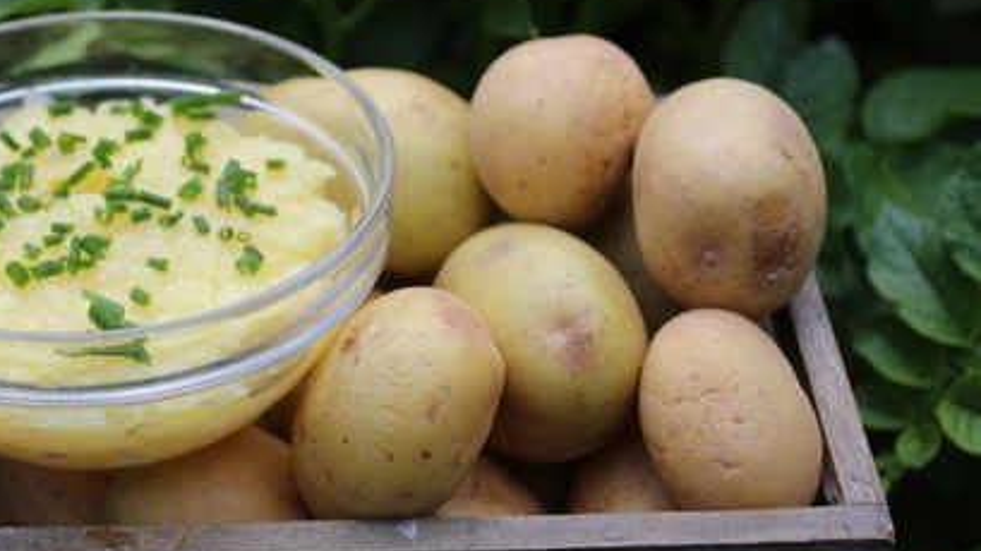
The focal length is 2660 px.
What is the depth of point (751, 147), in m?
0.687
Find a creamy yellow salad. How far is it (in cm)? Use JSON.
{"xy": [99, 259], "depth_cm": 68.6}
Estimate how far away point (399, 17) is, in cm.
91.8
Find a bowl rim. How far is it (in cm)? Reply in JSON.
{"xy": [87, 336], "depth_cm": 64.4}
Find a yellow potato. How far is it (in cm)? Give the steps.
Location: (552, 338)
Opposite edges: (512, 226), (591, 449)
Apparent span = sqrt((591 - 512)^2 + (449 - 226)^2) = 237 px
Actual span: about 6.2 cm
Depth = focal length * actual span / apparent span = 2660 * 6.2 / 237 = 69.6 cm
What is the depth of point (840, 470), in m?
0.679
